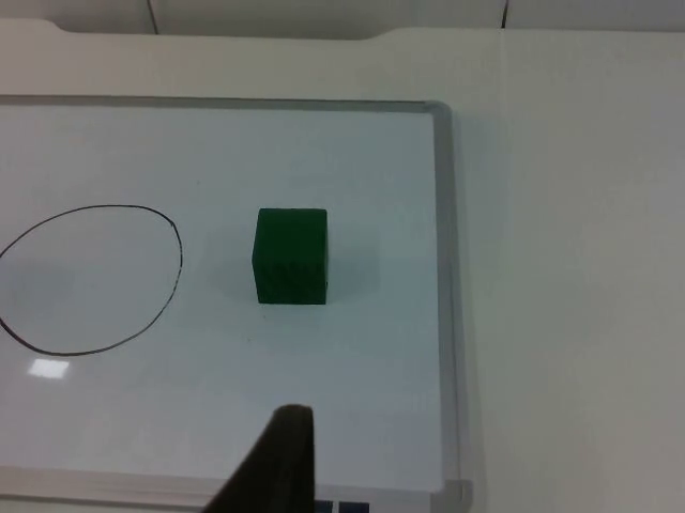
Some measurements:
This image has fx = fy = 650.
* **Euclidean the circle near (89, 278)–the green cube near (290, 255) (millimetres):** 170
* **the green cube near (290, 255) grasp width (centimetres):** 5.0
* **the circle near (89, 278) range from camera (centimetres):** 49.7
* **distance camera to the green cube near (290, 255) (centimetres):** 43.5
